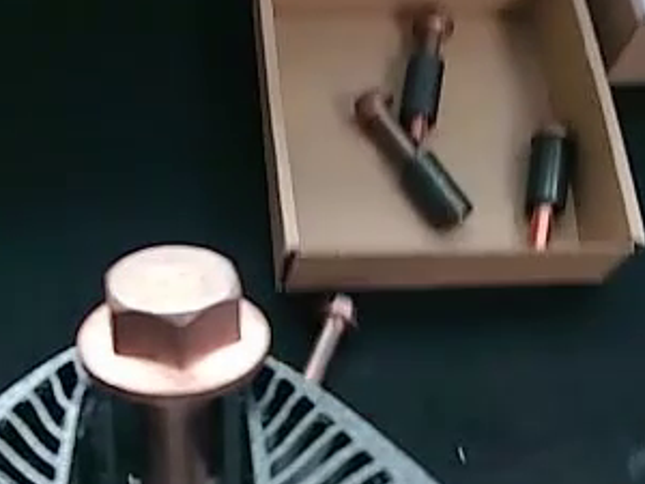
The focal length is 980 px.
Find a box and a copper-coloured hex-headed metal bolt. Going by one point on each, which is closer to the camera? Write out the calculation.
Box: pixel (523, 67), depth ≈ 58.8 cm
Copper-coloured hex-headed metal bolt: pixel (175, 338), depth ≈ 11.4 cm
Depths: 11.4 < 58.8
Closer to the camera: copper-coloured hex-headed metal bolt
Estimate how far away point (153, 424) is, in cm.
11.7
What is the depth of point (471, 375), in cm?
47.9
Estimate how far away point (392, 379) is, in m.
0.470
